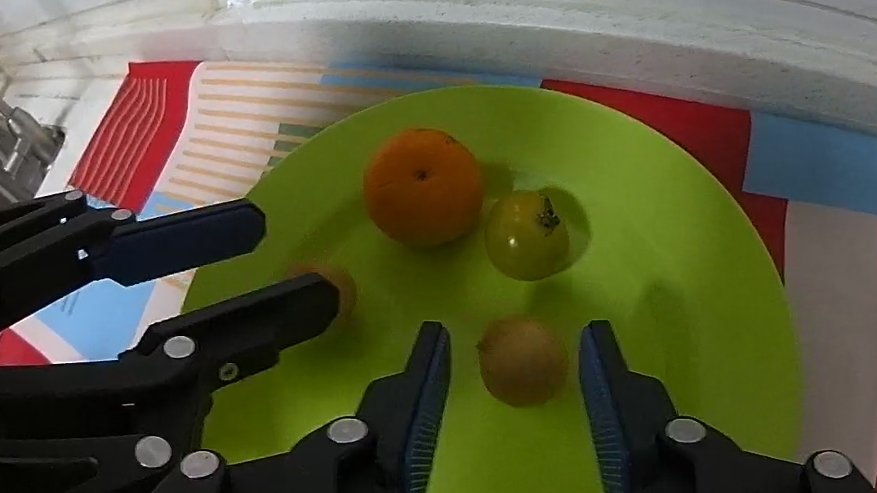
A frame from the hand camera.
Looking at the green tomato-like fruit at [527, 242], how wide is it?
About 26 millimeters
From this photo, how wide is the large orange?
About 41 millimeters
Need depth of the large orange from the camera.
About 158 millimeters
